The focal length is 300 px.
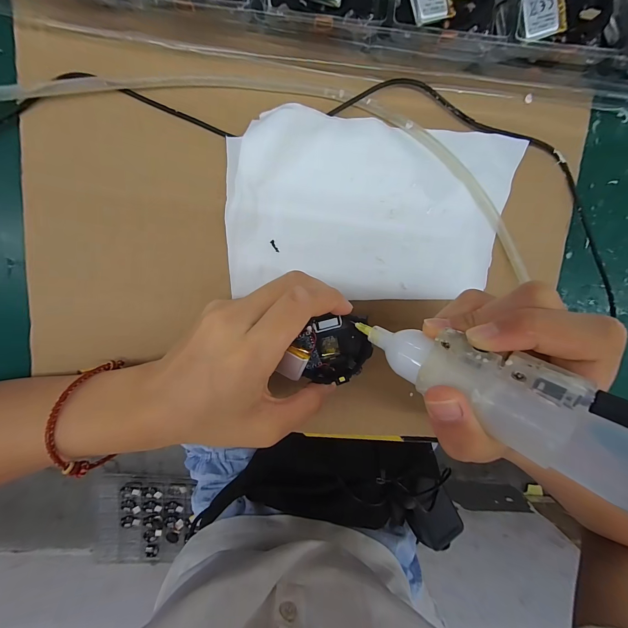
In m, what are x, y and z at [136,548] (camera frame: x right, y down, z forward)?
(-0.585, 0.773, 0.972)

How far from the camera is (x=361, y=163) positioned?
195 millimetres

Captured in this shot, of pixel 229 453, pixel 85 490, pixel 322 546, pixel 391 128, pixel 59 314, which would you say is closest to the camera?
pixel 391 128

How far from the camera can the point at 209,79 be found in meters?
0.182

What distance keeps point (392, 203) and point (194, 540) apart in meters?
0.423

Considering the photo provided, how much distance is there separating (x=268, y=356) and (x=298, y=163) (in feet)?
0.417

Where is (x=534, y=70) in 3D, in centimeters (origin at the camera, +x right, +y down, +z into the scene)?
(14.4, -15.9, 19.3)

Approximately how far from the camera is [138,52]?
181 mm

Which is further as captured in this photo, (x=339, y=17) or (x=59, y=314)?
(x=59, y=314)

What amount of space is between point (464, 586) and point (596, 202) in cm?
91.5

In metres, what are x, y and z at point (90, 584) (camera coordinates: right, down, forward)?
(-0.711, 0.860, 0.937)

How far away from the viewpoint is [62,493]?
3.125ft

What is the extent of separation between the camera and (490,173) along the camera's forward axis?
0.206 meters

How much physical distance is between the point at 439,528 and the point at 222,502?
0.280 m

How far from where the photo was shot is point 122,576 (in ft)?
3.204

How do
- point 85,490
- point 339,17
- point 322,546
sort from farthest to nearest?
1. point 85,490
2. point 322,546
3. point 339,17

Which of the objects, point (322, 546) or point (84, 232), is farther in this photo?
point (322, 546)

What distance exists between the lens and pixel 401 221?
8.03 inches

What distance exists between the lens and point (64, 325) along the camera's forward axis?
0.218 m

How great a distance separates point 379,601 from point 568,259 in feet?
0.943

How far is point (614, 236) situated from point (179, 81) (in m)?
0.329

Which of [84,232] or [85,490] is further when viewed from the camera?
[85,490]

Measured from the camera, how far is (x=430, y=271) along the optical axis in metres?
0.207
